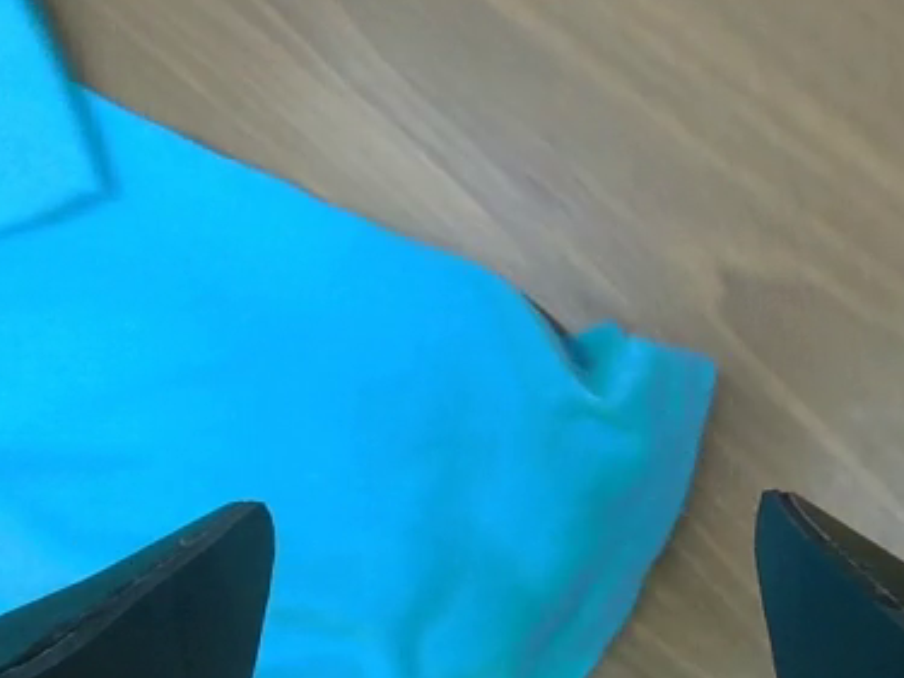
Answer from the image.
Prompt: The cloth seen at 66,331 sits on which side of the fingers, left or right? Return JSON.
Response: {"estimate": "left"}

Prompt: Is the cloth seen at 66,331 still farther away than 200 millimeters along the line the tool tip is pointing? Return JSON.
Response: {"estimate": false}

